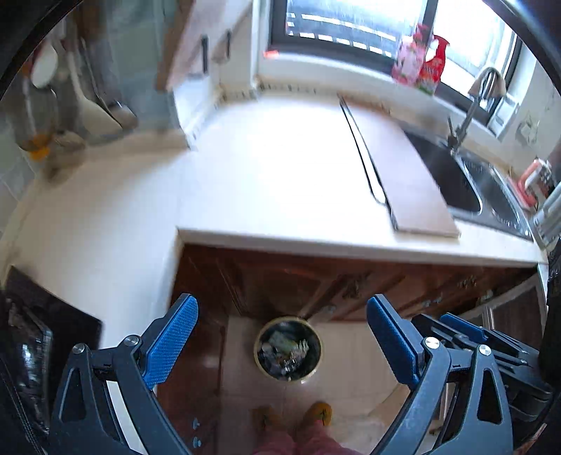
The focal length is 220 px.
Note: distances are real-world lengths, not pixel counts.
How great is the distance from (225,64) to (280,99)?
0.189m

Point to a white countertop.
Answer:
(267, 182)

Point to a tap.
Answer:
[461,133]

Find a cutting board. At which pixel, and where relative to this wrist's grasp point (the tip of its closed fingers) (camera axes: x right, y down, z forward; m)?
[403, 175], offset (0.249, -0.158, 0.239)

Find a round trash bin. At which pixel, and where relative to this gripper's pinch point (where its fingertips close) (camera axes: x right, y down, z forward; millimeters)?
(288, 348), offset (35, 415, 656)

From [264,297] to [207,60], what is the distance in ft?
1.838

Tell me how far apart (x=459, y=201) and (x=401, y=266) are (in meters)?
0.418

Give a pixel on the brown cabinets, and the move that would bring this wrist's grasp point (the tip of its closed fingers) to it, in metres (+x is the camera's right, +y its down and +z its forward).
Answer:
(291, 280), offset (0.025, 0.054, 0.302)

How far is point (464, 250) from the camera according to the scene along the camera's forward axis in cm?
29.5

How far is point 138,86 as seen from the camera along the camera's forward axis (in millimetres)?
248

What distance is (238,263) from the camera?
0.380m

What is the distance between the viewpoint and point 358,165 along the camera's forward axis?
0.380 m

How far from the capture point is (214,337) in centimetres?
62.7

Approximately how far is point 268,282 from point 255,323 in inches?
21.43

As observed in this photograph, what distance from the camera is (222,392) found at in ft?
2.396

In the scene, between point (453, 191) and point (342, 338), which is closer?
point (453, 191)

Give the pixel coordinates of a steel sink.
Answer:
(466,182)

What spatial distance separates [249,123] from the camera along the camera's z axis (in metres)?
0.435

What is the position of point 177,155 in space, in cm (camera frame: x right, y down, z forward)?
(-19.4, -15.6, 36.1)

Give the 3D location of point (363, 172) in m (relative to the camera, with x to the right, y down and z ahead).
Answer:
(0.157, -0.122, 0.371)

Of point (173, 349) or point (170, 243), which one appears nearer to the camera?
point (173, 349)

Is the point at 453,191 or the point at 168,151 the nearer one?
the point at 168,151

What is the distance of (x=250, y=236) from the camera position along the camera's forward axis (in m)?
0.281
